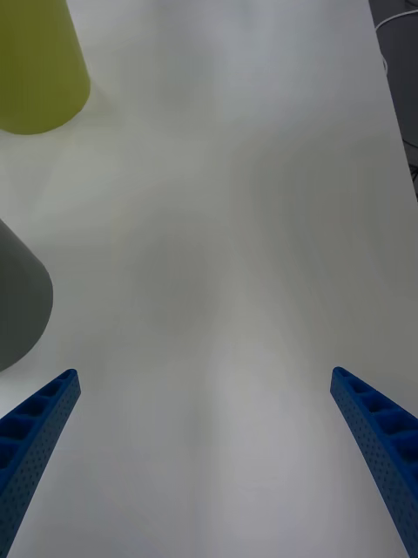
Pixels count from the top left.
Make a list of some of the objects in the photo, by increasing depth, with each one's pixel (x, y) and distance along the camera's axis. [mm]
gray cup: [26, 290]; 337 mm
yellow-green cup: [44, 79]; 428 mm

